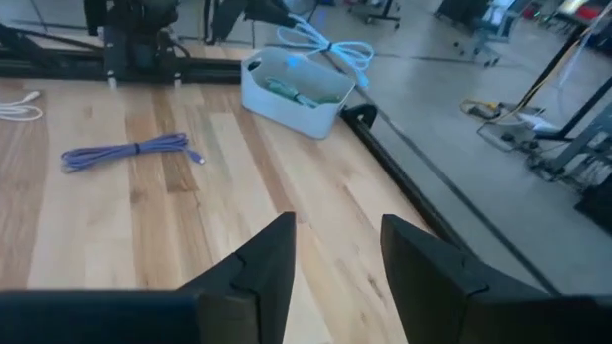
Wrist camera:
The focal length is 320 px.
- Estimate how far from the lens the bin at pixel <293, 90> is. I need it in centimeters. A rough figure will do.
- 66cm.
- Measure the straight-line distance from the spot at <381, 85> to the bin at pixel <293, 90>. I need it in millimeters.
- 2788mm.
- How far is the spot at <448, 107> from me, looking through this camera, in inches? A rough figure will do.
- 128in.
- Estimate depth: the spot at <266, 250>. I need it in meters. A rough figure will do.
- 0.08m.
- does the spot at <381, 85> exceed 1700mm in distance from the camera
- Yes.
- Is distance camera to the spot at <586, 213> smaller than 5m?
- Yes.
